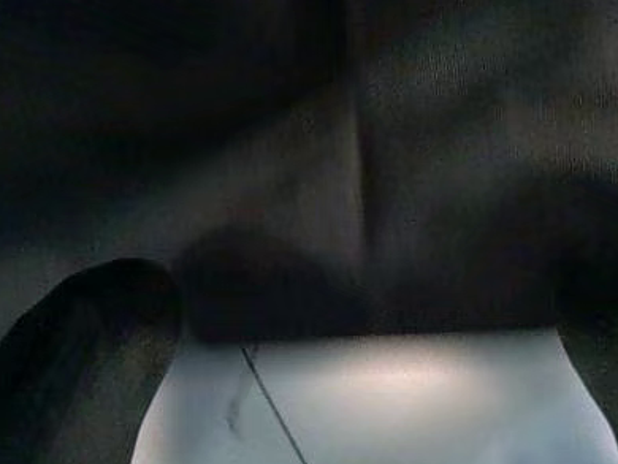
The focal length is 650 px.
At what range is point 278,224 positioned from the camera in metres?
0.114

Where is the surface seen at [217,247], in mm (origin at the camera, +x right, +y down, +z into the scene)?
(-16, 3, 115)

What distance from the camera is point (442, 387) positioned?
0.390 ft

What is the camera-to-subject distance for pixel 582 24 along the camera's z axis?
0.094 m

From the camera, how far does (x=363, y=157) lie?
0.353ft

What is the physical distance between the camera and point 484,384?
110mm

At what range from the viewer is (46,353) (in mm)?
68

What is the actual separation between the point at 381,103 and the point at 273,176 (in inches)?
0.86

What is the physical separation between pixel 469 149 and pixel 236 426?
0.063 m

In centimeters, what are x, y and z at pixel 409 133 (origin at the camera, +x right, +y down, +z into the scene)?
(1.6, -1.6, 10.5)

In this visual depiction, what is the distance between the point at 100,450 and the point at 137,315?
0.019m

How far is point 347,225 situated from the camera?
0.115m

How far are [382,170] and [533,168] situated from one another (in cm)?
2.5

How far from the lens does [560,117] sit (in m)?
0.102

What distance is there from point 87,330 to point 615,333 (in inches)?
2.61

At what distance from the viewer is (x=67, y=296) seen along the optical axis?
77mm

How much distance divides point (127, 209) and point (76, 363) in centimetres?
4.6

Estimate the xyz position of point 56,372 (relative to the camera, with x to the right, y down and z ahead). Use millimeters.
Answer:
(-26, 15, 66)
